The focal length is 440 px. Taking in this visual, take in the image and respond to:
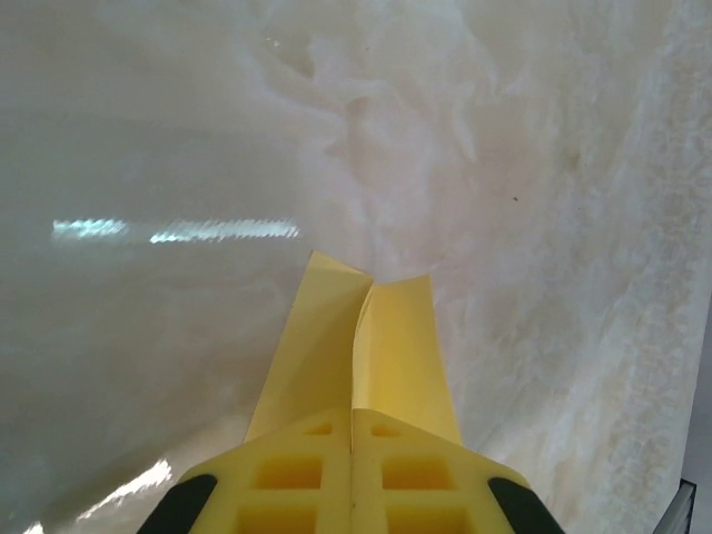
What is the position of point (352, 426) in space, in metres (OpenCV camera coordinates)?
(0.001, 0.029, 0.081)

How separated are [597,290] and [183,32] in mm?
240

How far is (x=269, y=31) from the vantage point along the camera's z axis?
93 millimetres

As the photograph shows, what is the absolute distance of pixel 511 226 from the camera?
0.558 feet

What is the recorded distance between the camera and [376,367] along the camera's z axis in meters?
0.129

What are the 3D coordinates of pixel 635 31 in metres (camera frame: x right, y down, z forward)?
(0.148, -0.124, 0.224)

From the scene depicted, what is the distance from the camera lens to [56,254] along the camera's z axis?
0.074 meters

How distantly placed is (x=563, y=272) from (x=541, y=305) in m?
0.024

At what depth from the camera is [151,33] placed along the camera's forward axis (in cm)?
7.8

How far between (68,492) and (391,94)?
11.6 centimetres

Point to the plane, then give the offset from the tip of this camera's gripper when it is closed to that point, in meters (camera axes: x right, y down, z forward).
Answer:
[389, 346], offset (0.012, -0.011, 0.038)

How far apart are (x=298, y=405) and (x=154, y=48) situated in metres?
0.084

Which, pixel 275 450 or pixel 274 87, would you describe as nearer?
pixel 275 450

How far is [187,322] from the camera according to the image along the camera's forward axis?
9.1 centimetres

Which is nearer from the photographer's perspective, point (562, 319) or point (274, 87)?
point (274, 87)

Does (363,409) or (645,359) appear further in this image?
(645,359)

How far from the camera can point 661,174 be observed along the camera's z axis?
0.948 feet

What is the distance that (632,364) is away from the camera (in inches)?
12.14
